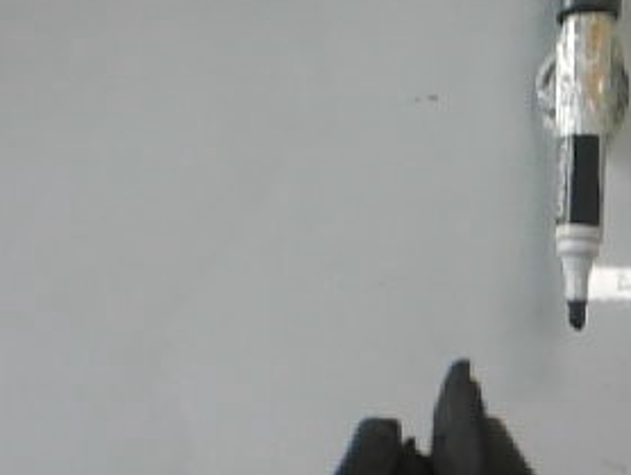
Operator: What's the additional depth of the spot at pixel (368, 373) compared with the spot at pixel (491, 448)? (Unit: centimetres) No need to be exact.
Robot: 25 cm.
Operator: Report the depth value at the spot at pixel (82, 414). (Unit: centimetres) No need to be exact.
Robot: 37 cm.
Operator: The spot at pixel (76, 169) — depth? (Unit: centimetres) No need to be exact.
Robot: 39 cm.
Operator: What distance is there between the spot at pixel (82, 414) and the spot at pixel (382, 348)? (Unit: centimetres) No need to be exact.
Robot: 10 cm.
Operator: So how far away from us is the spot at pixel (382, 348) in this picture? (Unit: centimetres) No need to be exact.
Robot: 36 cm.
